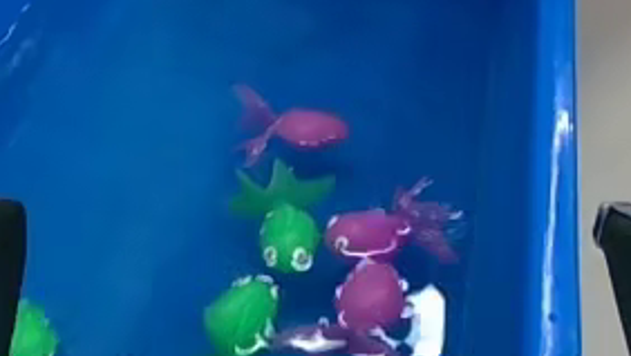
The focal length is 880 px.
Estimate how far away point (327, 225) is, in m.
0.24
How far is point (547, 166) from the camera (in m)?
0.19
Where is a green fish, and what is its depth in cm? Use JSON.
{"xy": [258, 198], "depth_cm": 25.1}
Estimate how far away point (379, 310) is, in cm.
22.0
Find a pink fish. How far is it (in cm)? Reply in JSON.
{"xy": [303, 128], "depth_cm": 26.6}
